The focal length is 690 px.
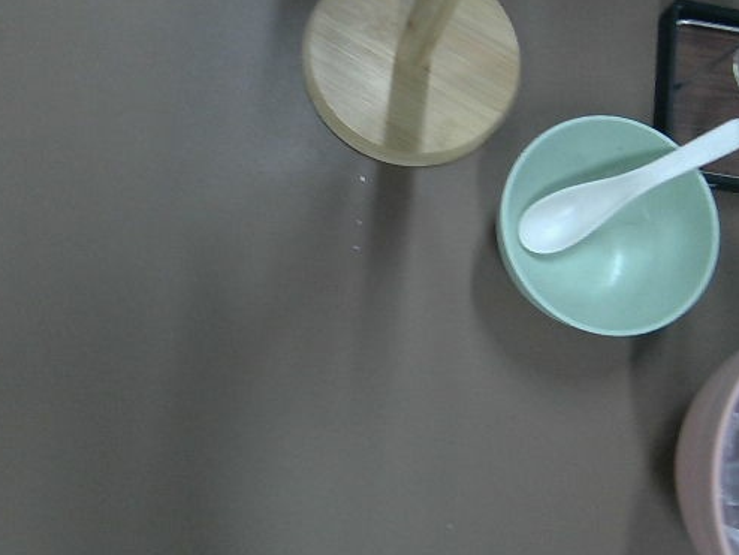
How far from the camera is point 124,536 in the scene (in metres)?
0.401

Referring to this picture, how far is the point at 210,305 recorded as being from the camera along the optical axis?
43.0cm

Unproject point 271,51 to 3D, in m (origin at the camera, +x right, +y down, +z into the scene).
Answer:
(-0.067, -0.153, 0.465)

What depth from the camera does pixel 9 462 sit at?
0.398 metres

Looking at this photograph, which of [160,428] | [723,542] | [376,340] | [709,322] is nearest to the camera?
[723,542]

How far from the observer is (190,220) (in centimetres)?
43.7

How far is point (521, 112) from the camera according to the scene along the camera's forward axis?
48.5 centimetres

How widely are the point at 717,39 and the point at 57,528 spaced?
55.2 cm

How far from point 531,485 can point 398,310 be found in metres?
0.138

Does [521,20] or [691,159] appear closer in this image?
[691,159]

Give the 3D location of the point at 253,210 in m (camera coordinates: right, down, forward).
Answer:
(-0.075, -0.044, 0.444)

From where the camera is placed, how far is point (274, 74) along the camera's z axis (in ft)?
1.516

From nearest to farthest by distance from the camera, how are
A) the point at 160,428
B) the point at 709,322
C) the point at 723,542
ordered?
the point at 723,542 → the point at 160,428 → the point at 709,322

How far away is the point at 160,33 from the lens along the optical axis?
45.5cm

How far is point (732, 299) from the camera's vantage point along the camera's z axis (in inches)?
19.07

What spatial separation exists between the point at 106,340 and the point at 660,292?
34.4cm

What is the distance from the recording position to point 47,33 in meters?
0.443

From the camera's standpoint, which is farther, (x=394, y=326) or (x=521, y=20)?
(x=521, y=20)

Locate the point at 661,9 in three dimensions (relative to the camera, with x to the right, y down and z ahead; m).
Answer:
(0.215, -0.197, 0.516)

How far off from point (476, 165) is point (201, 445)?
256mm

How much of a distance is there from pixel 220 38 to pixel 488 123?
7.46 inches

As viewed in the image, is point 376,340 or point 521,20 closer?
point 376,340

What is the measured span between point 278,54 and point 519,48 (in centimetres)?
17.1
